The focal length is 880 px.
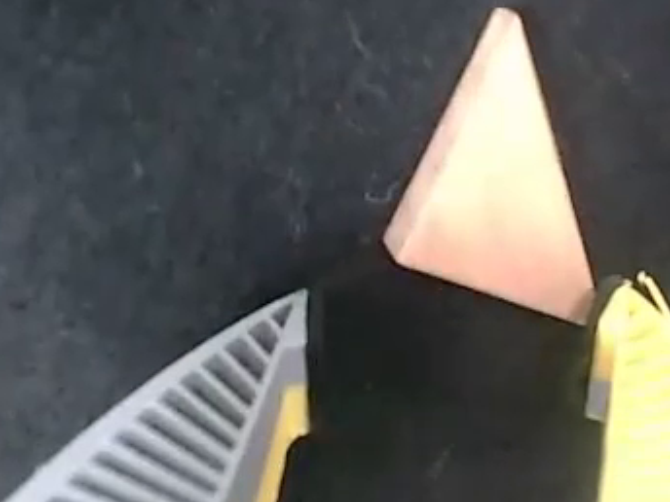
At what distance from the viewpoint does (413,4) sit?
0.12m

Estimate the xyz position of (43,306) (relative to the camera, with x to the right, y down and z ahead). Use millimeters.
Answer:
(-45, 8, 140)

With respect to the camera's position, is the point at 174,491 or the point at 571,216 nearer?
the point at 174,491

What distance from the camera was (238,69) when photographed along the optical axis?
12.4 centimetres

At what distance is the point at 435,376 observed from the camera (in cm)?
14.4

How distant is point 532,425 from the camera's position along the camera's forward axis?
147 mm

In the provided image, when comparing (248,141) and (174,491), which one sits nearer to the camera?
(174,491)

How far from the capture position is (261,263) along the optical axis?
0.14 m

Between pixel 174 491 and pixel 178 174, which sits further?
pixel 178 174

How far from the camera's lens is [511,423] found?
0.15 metres

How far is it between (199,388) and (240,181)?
0.112 ft

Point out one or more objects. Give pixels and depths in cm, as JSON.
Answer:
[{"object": "bench", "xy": [47, 22], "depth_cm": 12.2}, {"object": "tan triangle", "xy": [487, 178], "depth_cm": 12.9}]

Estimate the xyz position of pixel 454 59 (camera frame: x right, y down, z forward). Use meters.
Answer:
(0.017, -0.027, 0.122)

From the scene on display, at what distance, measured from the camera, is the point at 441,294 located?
138 millimetres

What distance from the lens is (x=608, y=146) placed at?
127mm

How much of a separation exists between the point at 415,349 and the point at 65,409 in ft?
0.19

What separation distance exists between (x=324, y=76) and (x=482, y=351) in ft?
0.17

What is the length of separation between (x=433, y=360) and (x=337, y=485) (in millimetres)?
29
